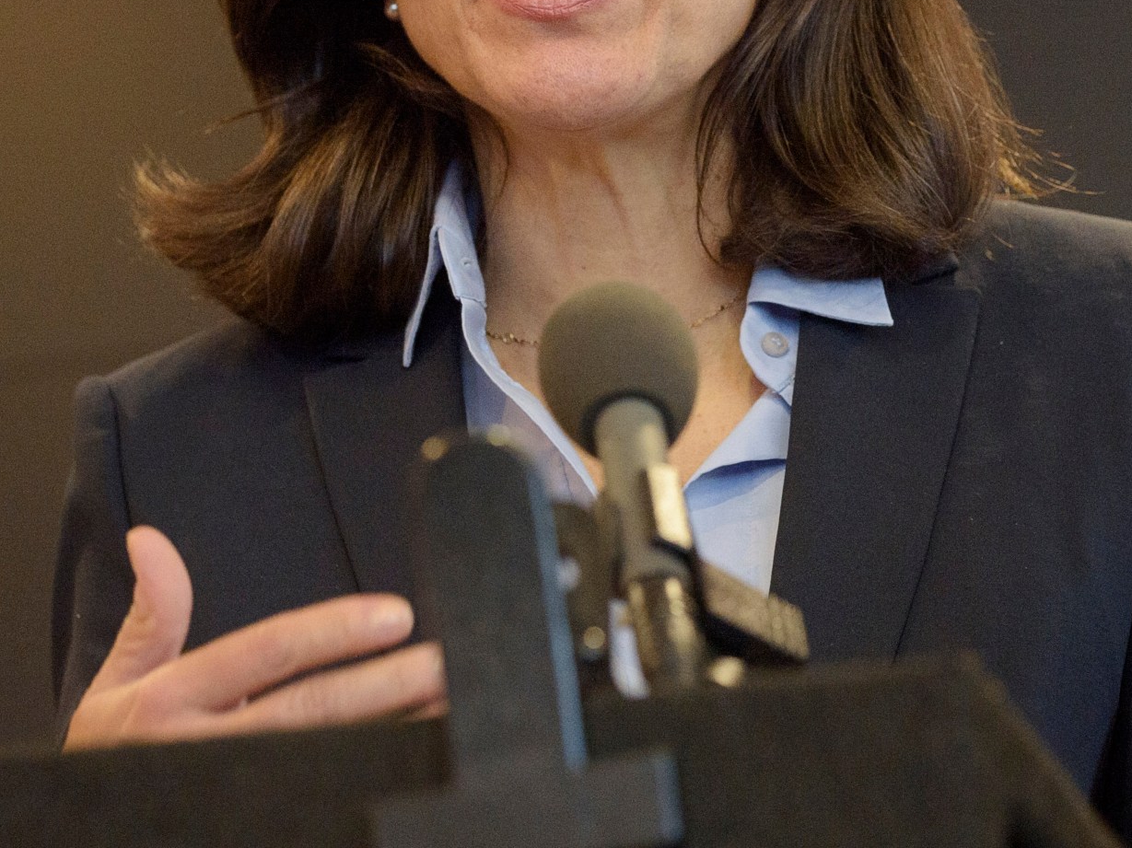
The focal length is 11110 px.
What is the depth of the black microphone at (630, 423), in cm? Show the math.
Edge pixels: (568, 299), (705, 681)
Actual size across the line of sight: about 11.9 cm
Size in pixels = sqrt((705 - 568)^2 + (681 - 299)^2) = 406 px
Distance = focal length * actual size / size in pixels = 11110 * 11.9 / 406 = 325.6 cm
